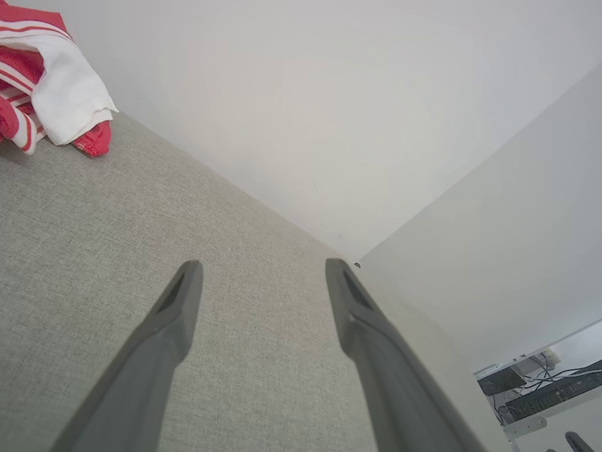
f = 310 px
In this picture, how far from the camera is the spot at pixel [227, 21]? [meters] I'd say 0.467 m.
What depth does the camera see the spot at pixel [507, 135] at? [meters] It's roughly 0.674 m from the lens.
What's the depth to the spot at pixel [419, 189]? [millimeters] 740 mm.
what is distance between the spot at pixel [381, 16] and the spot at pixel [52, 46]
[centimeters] I get 47.5 cm.
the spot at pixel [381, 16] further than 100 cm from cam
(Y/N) N.
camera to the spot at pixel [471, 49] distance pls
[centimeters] Roughly 55.4 cm from the viewpoint.
